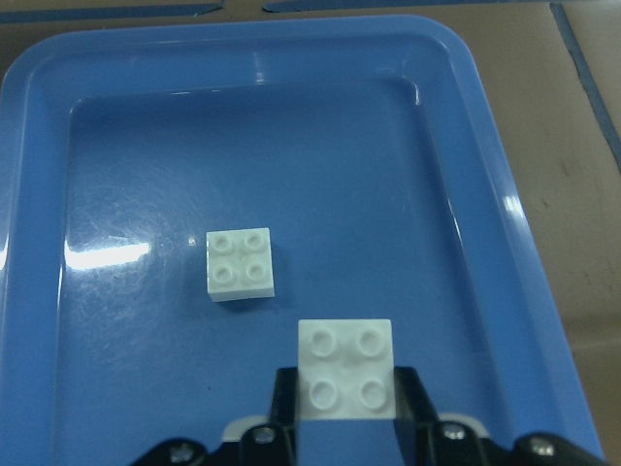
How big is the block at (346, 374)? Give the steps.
Actual size ≈ 3.2 cm
Opposite edges: (346, 319), (346, 418)
Apparent size = 418 − 319 = 99 px
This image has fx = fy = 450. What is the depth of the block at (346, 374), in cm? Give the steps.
Depth = focal length × actual size ÷ apparent size = 450 × 3.2 ÷ 99 = 14.5 cm
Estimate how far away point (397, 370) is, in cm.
15.1
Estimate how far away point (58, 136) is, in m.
0.261
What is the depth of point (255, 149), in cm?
27.1
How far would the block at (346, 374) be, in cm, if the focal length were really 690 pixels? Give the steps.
Depth = focal length × actual size ÷ apparent size = 690 × 3.2 ÷ 99 = 22.3 cm
